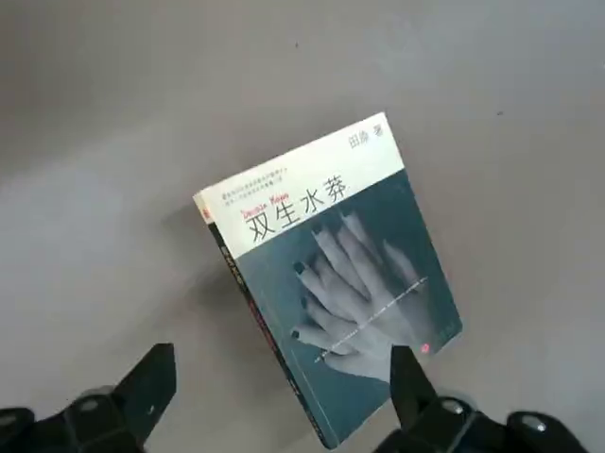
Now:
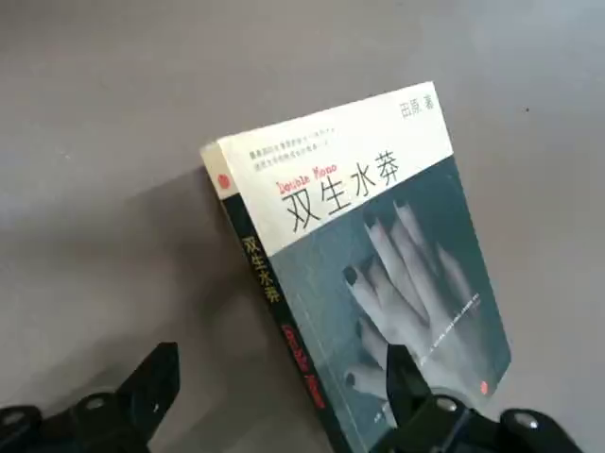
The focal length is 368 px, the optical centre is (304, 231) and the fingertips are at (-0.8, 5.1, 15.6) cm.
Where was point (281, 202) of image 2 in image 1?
[244, 223]
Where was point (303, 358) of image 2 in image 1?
[260, 320]
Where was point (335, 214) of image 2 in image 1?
[288, 226]
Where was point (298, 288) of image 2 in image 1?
[256, 276]
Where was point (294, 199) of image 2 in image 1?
[255, 220]
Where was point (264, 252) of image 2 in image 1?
[231, 256]
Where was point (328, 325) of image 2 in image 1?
[279, 298]
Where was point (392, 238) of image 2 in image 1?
[338, 239]
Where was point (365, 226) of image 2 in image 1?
[312, 232]
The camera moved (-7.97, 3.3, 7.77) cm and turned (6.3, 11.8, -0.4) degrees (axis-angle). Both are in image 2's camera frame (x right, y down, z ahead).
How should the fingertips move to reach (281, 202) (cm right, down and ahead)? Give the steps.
In image 1: (244, 223)
Lens distortion: small
Without the rotation = (244, 223) rotated by (-6.3, -11.8, 0.4) degrees = (162, 264)
Disparity in x = 162 − 281 = -119 px
Pixels from centre = 162 − 304 = -142 px
Depth = (focal length × move right − pixels from centre × move ahead) ÷ disparity = (368 × (-7.97) − (-142) × 7.77) ÷ (-119) = (-2932.96 − (-1103.34)) ÷ (-119) = -1829.62 ÷ (-119) = 15.4 cm
Right of the camera = (x − centre x) × depth ÷ focal length = (281 − 304) × 15.4 ÷ 368 = -1.0 cm
Down from the camera = (y − centre y) × depth ÷ focal length = (202 − 231) × 15.4 ÷ 368 = -1.2 cm
From the fingertips = (right, down, depth) − fingertips = (-1.0, -1.2, 15.4) − (-0.8, 5.1, 15.6) = (-0.2, -6.3, -0.2) cm
Between the fingers? no
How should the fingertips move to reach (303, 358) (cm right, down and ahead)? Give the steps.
In image 1: (260, 320)
Lens distortion: small
Without the rotation = (260, 320) rotated by (-6.3, -11.8, 0.4) degrees = (176, 369)
Disparity in x = 176 − 303 = -127 px
Pixels from centre = 176 − 304 = -128 px
Depth = (focal length × move right − pixels from centre × move ahead) ÷ disparity = (368 × (-7.97) − (-128) × 7.77) ÷ (-127) = (-2932.96 − (-994.56)) ÷ (-127) = -1938.4 ÷ (-127) = 15.3 cm
Right of the camera = (x − centre x) × depth ÷ focal length = (303 − 304) × 15.3 ÷ 368 = 0.0 cm
Down from the camera = (y − centre y) × depth ÷ focal length = (358 − 231) × 15.3 ÷ 368 = 5.3 cm
From the fingertips = (right, down, depth) − fingertips = (0.0, 5.3, 15.3) − (-0.8, 5.1, 15.6) = (0.8, 0.2, -0.3) cm
Between the fingers? yes
